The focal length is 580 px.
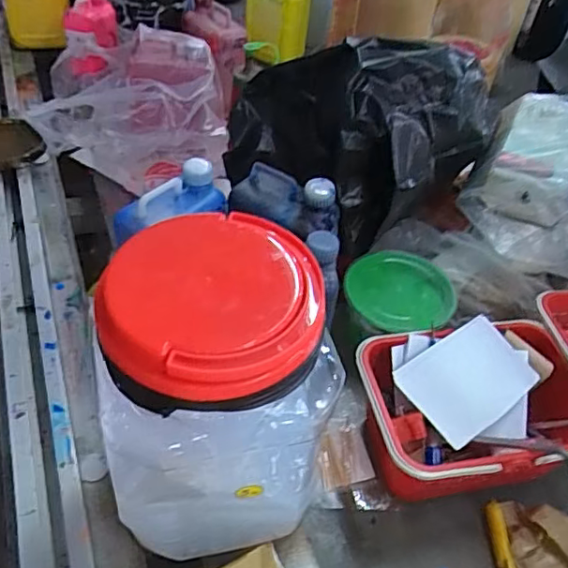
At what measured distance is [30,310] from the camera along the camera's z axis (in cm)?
61.9

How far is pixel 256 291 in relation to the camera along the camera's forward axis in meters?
0.34

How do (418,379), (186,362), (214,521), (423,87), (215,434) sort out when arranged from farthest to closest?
1. (423,87)
2. (418,379)
3. (214,521)
4. (215,434)
5. (186,362)

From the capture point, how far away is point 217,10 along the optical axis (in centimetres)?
85.4

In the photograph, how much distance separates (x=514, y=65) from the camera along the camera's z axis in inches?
46.70

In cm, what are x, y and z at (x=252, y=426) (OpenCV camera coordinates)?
(-1.9, 8.5, 34.5)

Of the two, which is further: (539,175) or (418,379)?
(539,175)

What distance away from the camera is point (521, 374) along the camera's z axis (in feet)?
1.65

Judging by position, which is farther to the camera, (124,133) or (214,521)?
(124,133)

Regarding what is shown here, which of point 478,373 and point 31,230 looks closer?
point 478,373

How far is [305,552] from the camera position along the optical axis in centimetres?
47.1

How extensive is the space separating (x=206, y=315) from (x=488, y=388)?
0.29 meters

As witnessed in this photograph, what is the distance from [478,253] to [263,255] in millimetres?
354

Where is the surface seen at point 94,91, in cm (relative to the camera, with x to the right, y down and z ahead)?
(-24.7, -25.1, 75.1)

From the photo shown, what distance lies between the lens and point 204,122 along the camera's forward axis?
719 millimetres

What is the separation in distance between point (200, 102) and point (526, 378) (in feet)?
1.60

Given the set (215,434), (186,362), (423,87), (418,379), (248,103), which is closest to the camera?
(186,362)

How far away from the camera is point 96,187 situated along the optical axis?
807 millimetres

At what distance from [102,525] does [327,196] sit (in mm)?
345

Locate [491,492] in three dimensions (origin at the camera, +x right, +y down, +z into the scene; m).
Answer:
(0.186, 0.186, 0.516)

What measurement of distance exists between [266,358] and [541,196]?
39.8cm

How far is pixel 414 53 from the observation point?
0.56 metres

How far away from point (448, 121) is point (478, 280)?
17.3 cm
